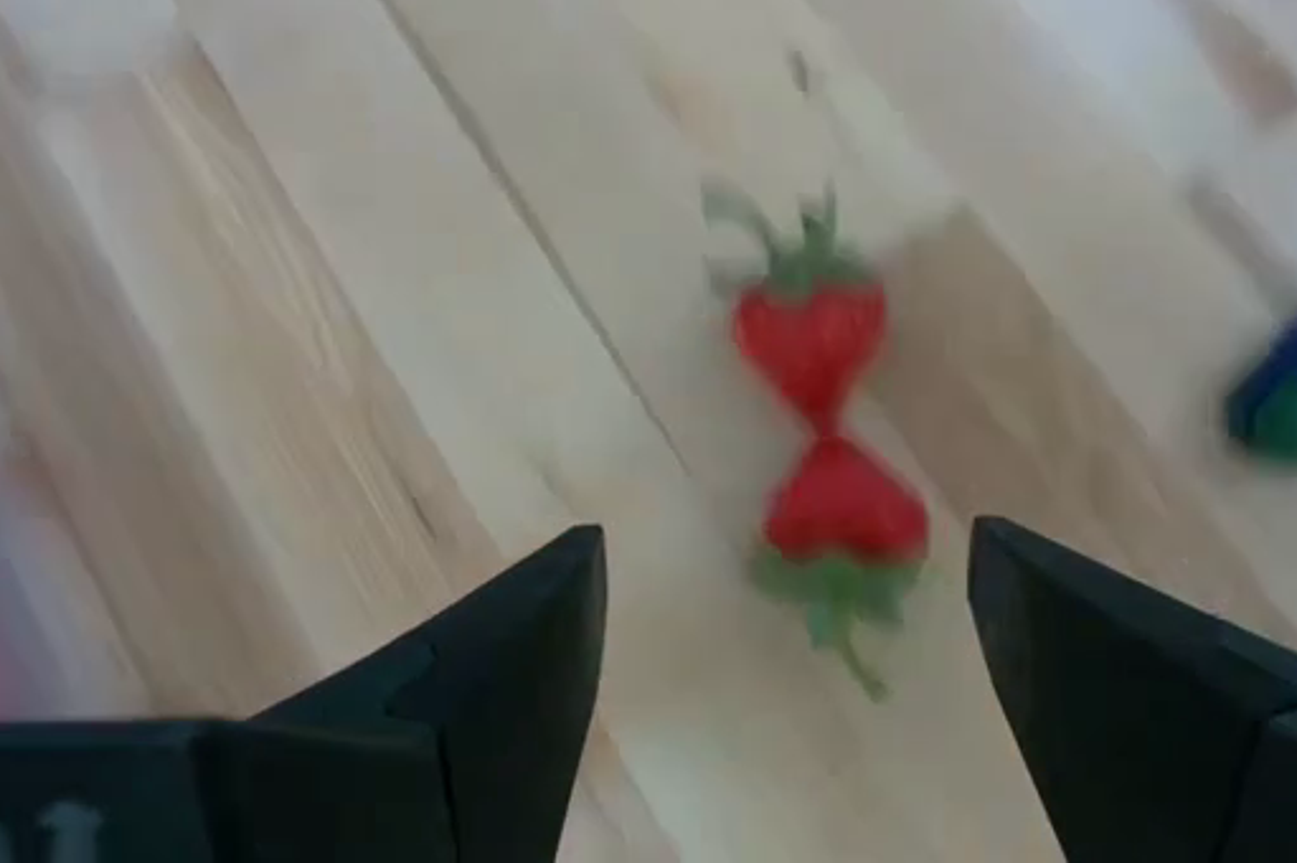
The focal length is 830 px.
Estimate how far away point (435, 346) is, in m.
0.189
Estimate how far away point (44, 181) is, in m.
0.199
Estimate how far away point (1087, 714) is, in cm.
7.8
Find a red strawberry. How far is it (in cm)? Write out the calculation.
Position in the image: (843, 508)
Endpoints: (790, 479), (903, 562)
Apparent size = sqrt((903 - 790)^2 + (562 - 479)^2) = 140 px
Actual size: about 2.6 cm
Depth = focal length * actual size / apparent size = 830 * 2.6 / 140 = 15.4 cm
